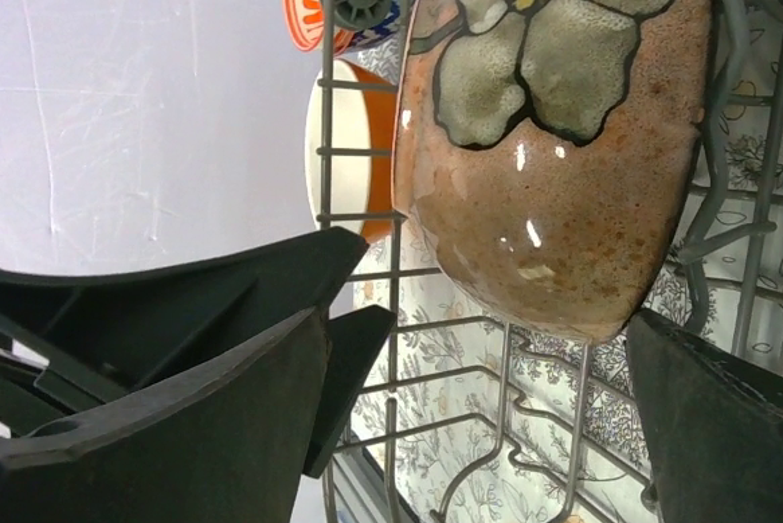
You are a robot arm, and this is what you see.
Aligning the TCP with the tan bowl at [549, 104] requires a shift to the right.
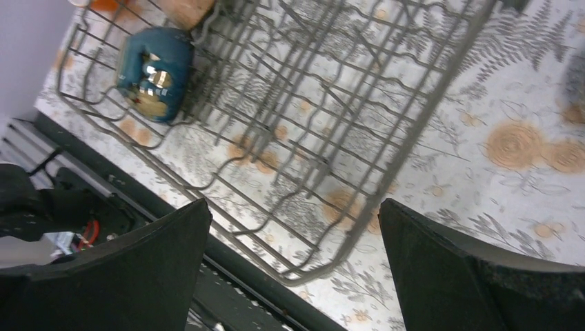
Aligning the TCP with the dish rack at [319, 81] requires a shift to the right.
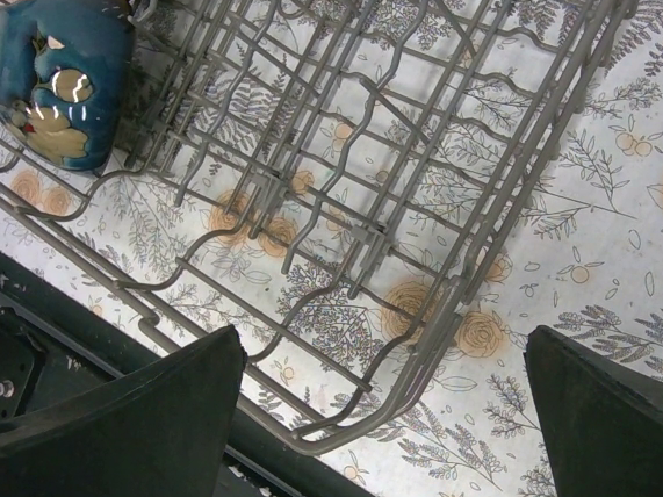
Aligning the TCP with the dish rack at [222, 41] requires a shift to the left.
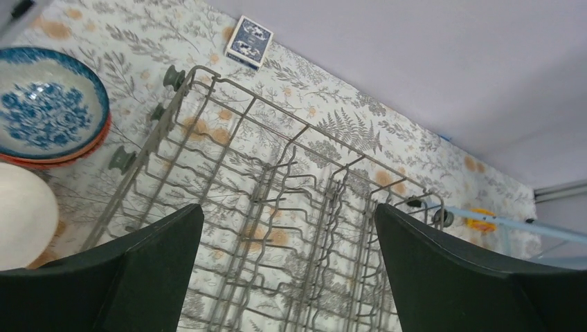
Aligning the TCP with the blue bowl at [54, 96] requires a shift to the left.
